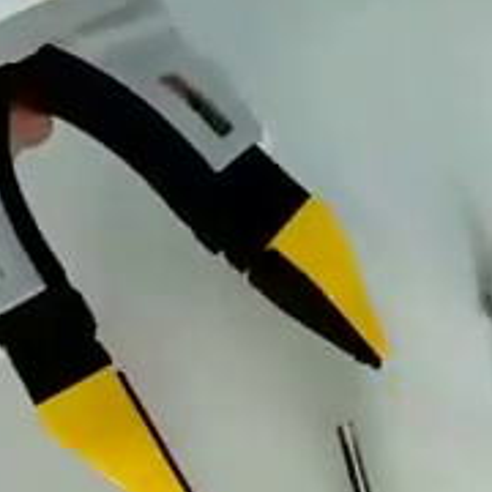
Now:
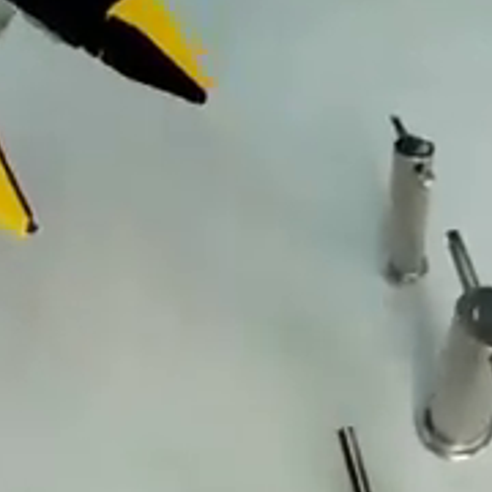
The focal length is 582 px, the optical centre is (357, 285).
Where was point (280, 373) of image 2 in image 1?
[380, 420]
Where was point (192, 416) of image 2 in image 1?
[286, 469]
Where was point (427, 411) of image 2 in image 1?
out of view
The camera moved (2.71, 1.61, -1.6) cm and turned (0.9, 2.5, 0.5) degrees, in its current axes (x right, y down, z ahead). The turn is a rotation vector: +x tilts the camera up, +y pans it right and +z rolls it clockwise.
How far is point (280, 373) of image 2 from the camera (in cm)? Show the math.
Same point in image 1: (380, 420)
Lens distortion: small
Without the rotation = (380, 420) rotated by (-0.9, -2.5, -0.5) degrees = (356, 429)
Shift in x = 356 − 280 = 76 px
Pixels from centre = 356 − 357 = -1 px
Depth = (focal length × move right − pixels from centre × move ahead) / shift = (582 × 2.71 − (-1) × (-1.6)) / 76 = (1577.22 − 1.6) / 76 = 1575.62 / 76 = 20.7 cm
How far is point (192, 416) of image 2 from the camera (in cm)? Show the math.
Same point in image 1: (286, 469)
Lens distortion: too large to triangulate
Estimated depth ≈ 19.1 cm
